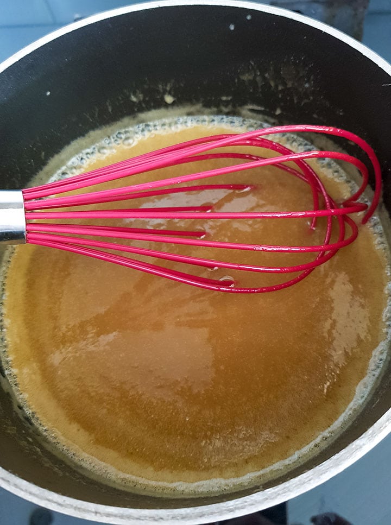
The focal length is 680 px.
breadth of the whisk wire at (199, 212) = 2.5 inches.
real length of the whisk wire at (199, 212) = 5.9 inches.
